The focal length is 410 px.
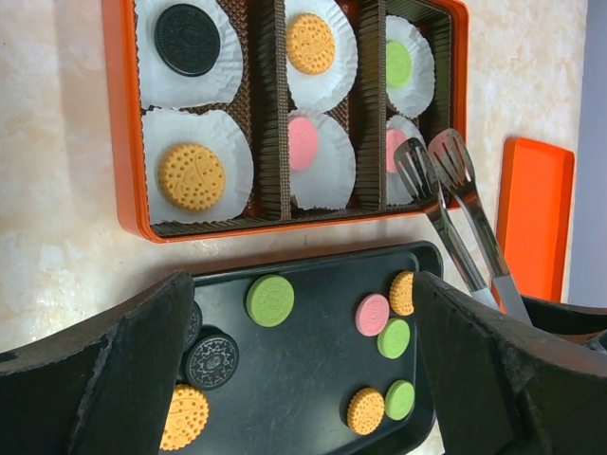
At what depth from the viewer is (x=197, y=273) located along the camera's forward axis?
0.984ft

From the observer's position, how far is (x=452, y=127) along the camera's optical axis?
16.61 inches

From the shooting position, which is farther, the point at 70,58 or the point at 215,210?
the point at 215,210

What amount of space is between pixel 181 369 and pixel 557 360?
0.286 meters

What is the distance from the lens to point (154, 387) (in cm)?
11.1

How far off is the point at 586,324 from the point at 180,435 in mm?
322

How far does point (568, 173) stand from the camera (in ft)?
2.220

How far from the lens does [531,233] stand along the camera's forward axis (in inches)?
25.08

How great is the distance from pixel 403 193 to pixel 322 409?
23.6 cm

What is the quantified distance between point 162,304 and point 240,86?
0.236 meters

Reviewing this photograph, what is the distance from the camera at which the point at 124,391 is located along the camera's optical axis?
9.3 centimetres

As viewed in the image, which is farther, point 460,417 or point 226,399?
point 226,399

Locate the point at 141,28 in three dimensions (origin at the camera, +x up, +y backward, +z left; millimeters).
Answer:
(131, -268, 107)

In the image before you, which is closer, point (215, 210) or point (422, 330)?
point (422, 330)

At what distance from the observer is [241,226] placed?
28.6 cm

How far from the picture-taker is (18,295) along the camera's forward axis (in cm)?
24.9

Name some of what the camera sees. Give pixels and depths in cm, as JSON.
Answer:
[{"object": "black tray", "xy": [309, 379], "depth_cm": 39.4}, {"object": "orange box", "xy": [113, 114], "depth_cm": 26.0}]

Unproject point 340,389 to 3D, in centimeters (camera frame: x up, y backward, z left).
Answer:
(-16.6, -42.0, -3.8)
